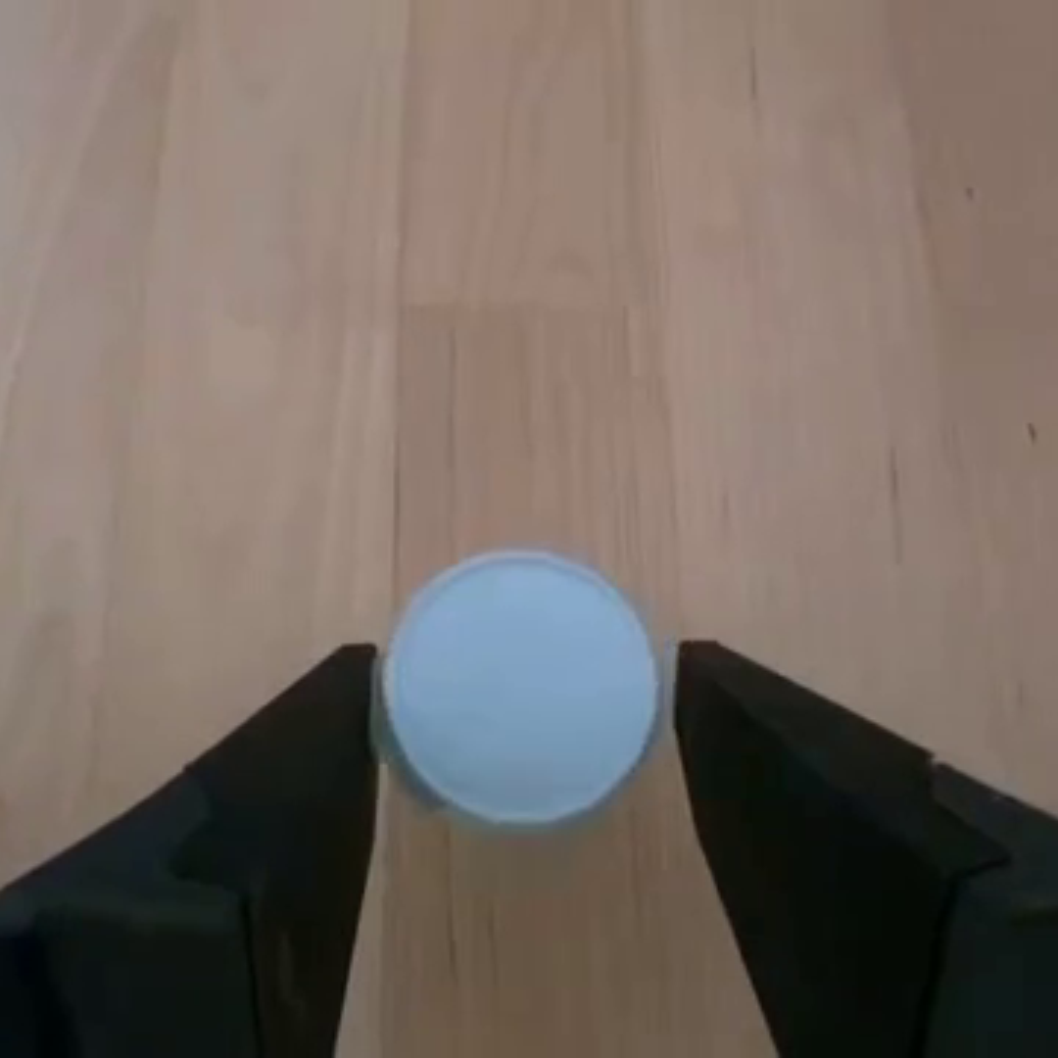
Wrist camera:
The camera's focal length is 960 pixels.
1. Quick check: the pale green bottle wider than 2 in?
no
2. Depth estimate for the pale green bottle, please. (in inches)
3.6 in
